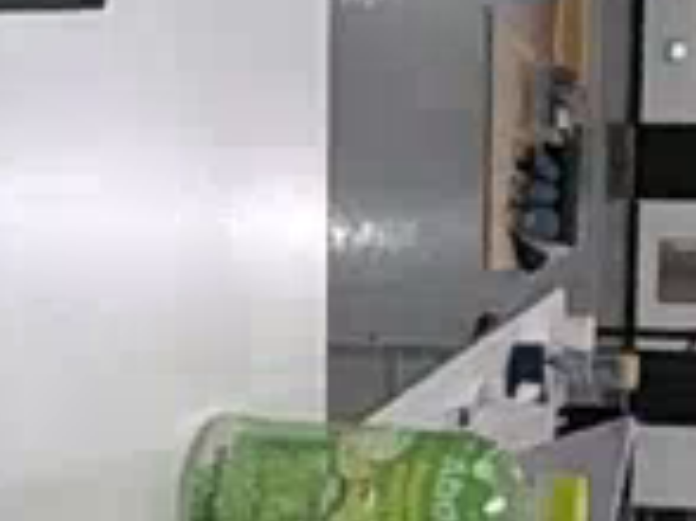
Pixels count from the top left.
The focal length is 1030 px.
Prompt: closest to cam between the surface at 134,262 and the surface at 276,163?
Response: The surface at 134,262

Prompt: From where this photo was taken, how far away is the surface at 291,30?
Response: ~522mm

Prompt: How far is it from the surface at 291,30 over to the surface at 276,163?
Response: ~68mm

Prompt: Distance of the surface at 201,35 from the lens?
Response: ~446mm

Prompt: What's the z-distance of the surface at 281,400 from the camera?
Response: ~505mm

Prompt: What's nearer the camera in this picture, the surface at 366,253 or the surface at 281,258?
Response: The surface at 281,258

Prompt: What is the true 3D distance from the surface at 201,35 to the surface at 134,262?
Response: ~104mm

